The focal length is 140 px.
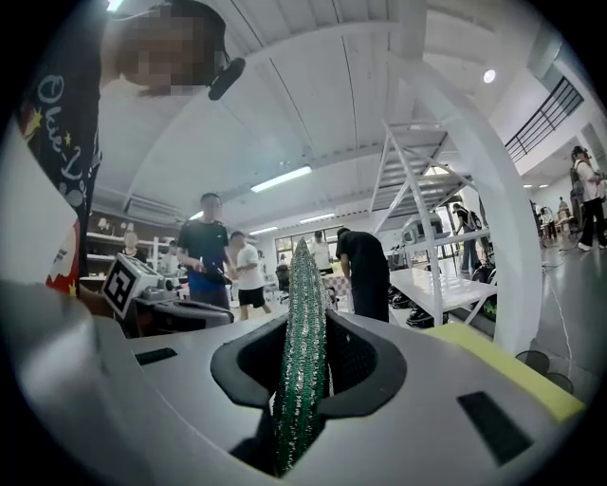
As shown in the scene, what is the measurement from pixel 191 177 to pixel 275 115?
2.17 metres

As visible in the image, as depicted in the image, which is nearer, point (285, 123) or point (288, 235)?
point (285, 123)

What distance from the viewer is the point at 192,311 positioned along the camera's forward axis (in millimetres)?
132

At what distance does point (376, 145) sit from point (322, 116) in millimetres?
1191

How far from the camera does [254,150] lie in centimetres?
209.5

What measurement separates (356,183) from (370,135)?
5.417 feet

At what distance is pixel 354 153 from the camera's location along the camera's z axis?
7.682 ft

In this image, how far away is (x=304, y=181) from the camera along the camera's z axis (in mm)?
3316

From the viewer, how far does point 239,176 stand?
2664 millimetres

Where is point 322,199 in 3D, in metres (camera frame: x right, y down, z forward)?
(0.417, -1.304, 4.367)

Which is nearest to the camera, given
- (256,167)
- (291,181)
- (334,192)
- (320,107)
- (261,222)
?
(320,107)

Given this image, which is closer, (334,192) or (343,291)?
(343,291)

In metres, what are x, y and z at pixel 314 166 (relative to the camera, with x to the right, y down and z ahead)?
(0.091, -1.428, 2.550)

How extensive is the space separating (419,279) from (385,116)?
7.713ft

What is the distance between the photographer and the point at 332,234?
536.7cm

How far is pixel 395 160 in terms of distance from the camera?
1.22 metres

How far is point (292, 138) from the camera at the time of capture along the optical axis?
198.0 cm
